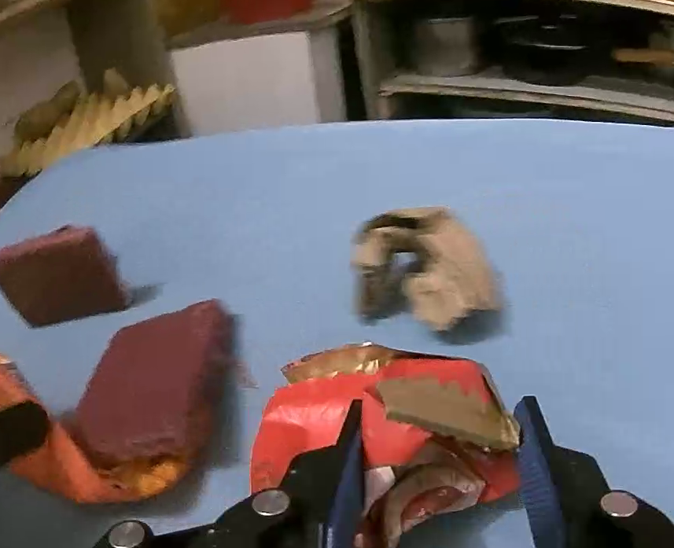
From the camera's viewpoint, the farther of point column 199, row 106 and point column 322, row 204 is point column 199, row 106.
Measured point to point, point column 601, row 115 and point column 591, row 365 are 78.6 cm apart.
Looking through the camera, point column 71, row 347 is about 24.4 cm away.
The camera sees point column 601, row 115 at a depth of 77.2 cm.
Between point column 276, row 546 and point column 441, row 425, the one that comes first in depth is point column 276, row 546.
